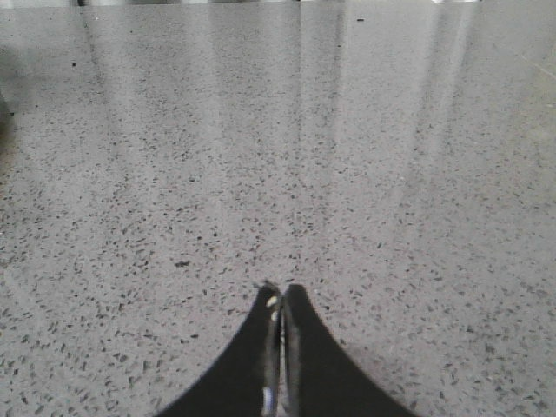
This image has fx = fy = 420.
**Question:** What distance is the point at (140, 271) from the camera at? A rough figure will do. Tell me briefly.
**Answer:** It's roughly 18 centimetres from the lens.

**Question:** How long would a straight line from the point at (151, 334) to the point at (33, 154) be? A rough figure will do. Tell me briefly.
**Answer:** Straight line: 17 centimetres.

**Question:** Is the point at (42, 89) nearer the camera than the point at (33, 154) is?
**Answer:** Nope.

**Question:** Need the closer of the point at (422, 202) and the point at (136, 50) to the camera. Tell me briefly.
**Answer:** The point at (422, 202) is in front.

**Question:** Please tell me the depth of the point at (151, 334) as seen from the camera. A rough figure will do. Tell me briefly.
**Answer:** Close to 16 centimetres.

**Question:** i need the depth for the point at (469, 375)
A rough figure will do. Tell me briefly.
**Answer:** 14 centimetres from the camera.

